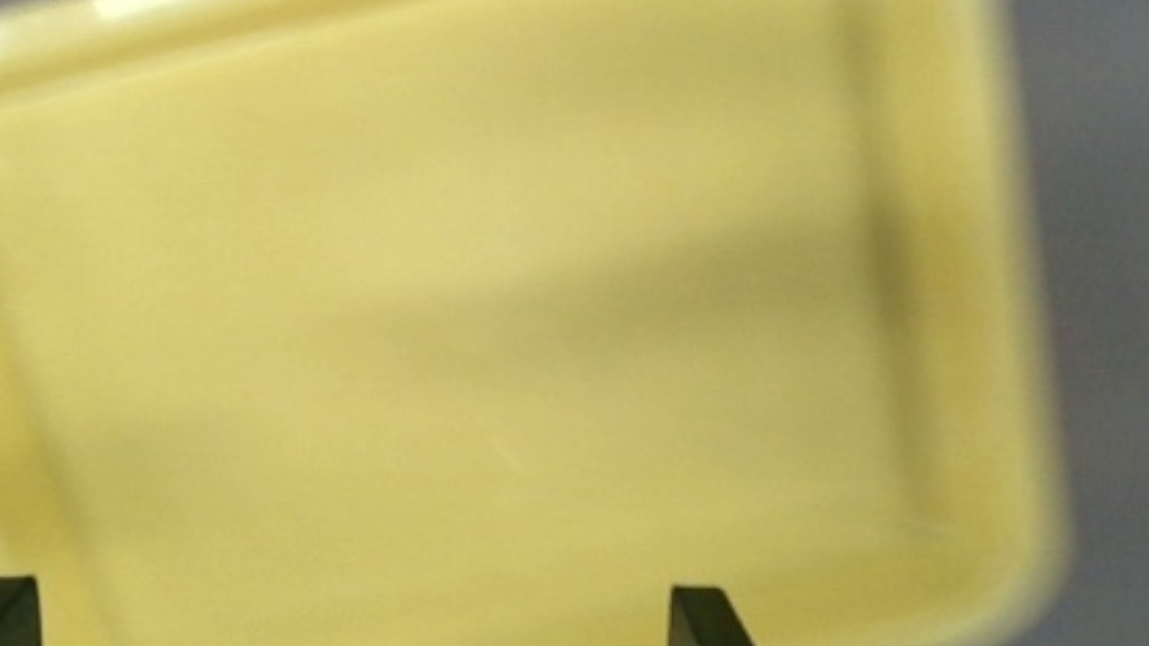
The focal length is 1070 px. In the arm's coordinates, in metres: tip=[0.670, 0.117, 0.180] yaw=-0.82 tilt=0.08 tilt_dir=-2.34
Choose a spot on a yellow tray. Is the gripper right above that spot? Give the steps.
Yellow tray: pixel (382, 296)
Where the gripper would land: (393, 291)
Offset right in the image ≈ -0.004 m
Offset up in the image ≈ -0.002 m
Image right, in the arm's axes = (cos(yaw), sin(yaw)) = (cos(-0.82), sin(-0.82)) = (0.682, -0.731)
Image up, in the arm's axes = (-sin(yaw), cos(yaw)) = (0.731, 0.682)
Move = offset right · image right + offset up · image up = -0.004 · (0.682, -0.731) + (-0.002) · (0.731, 0.682) = (-0.004, 0.002) m
Target = tip + move = (0.670, 0.117) + (-0.004, 0.002) = (0.666, 0.119) m
Length of the move = √((-0.004)² + 0.002²) = 0.004 m
Lined up (within 0.02 m)? 0.004 < 0.02, so yes
